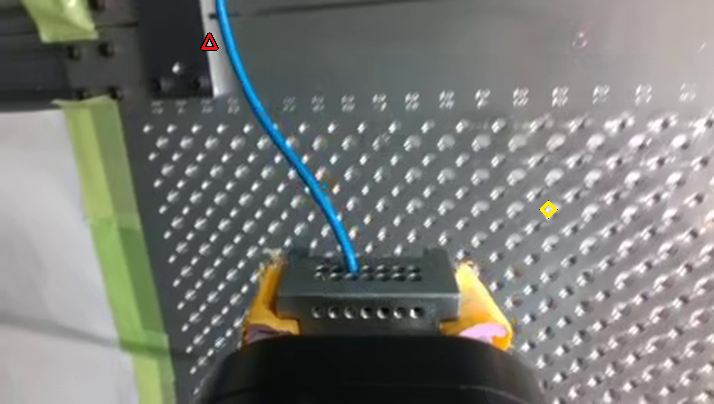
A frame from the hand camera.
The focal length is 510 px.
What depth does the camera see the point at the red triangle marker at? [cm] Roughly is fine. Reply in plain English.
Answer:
Close to 32 centimetres.
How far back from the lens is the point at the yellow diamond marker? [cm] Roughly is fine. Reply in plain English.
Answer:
The point at the yellow diamond marker sits about 29 centimetres away.
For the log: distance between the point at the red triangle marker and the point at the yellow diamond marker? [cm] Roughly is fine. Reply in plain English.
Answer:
About 23 centimetres apart.
